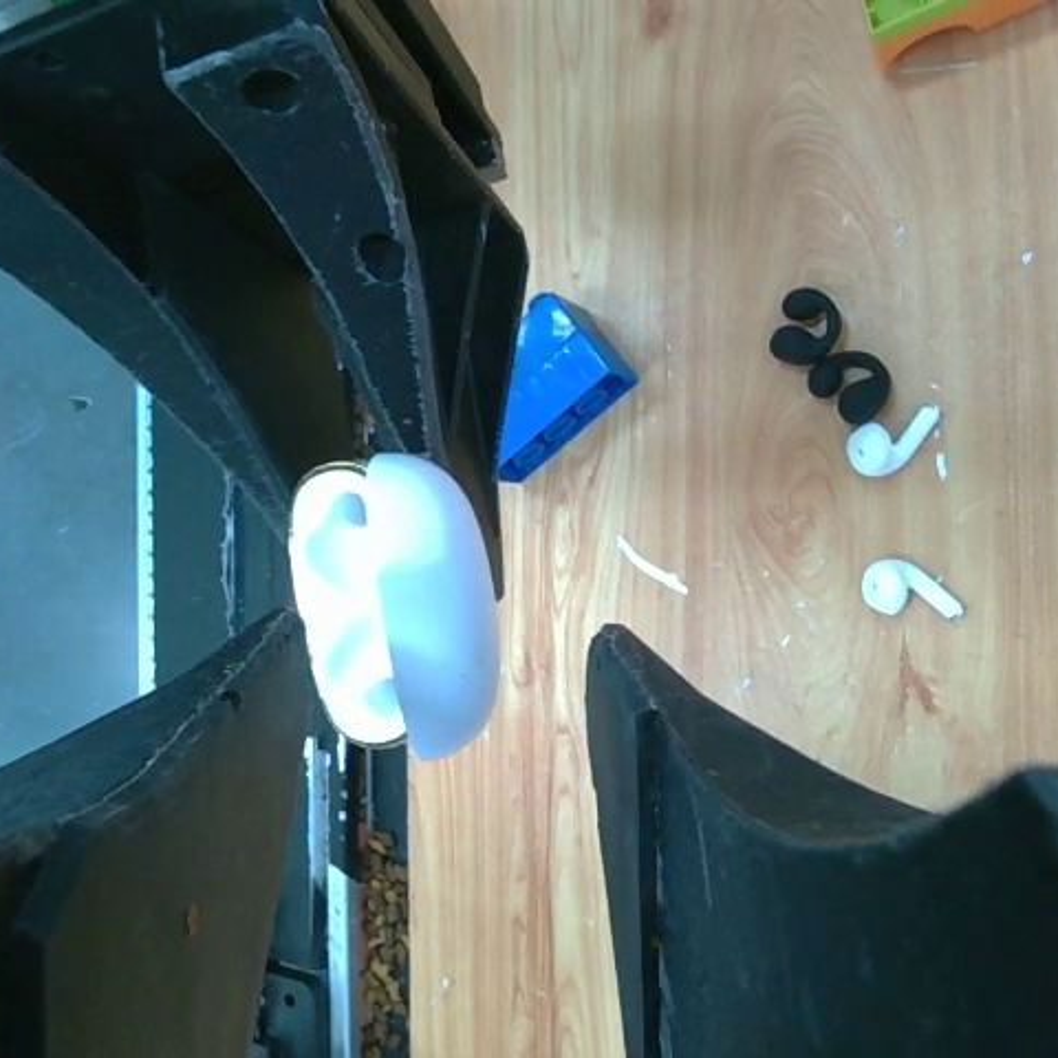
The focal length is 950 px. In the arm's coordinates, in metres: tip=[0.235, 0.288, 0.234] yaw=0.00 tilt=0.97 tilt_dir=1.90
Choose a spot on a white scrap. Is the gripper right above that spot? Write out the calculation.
White scrap: at (657, 574)
Spot straight below the gripper: (729, 582)
Error right in the image ≈ -0.027 m
Error up in the image ≈ 0.002 m
Image right, in the arm's axes = (cos(yaw), sin(yaw)) = (cos(0.00), sin(0.00)) = (1.000, 0.000)
Image up, in the arm's axes = (-sin(yaw), cos(yaw)) = (0.000, 1.000)
Move = error right × image right + error up × image up = -0.027 × (1.000, 0.000) + 0.002 × (0.000, 1.000) = (-0.027, 0.002) m
New position = tip + move = (0.235, 0.288) + (-0.027, 0.002) = (0.208, 0.290) m
Distance to move = √((-0.027)² + 0.002²) = 0.027 m
Lined up (within 0.02 m)? 0.027 ≥ 0.02, so no
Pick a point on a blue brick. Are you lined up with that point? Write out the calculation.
Blue brick: at (571, 375)
Spot straight below the gripper: (729, 582)
Error right in the image ≈ -0.048 m
Error up in the image ≈ 0.075 m
Image right, in the arm's axes = (cos(yaw), sin(yaw)) = (cos(0.00), sin(0.00)) = (1.000, 0.000)
Image up, in the arm's axes = (-sin(yaw), cos(yaw)) = (0.000, 1.000)
Move = error right × image right + error up × image up = -0.048 × (1.000, 0.000) + 0.075 × (0.000, 1.000) = (-0.048, 0.075) m
New position = tip + move = (0.235, 0.288) + (-0.048, 0.075) = (0.187, 0.363) m
Distance to move = √((-0.048)² + 0.075²) = 0.089 m
Lined up (within 0.02 m)? 0.089 ≥ 0.02, so no
